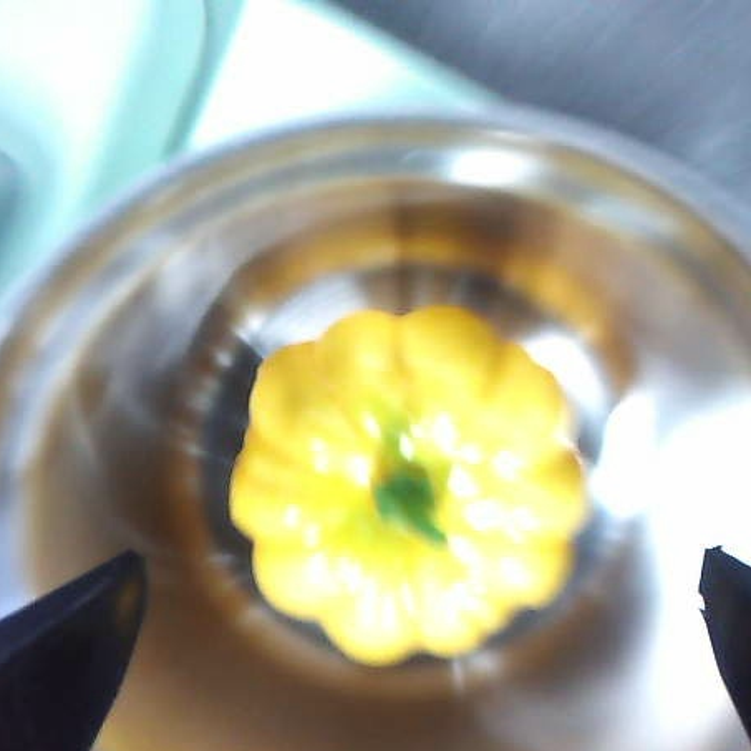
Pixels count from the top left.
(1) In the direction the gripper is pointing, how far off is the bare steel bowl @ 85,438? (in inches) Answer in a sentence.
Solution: In the pointing direction, the distance still to close between the jaws and the bare steel bowl @ 85,438 is 1 in.
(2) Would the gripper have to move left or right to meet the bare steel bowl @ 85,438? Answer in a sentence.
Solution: Relative to the gripper, the bare steel bowl @ 85,438 is on the left.
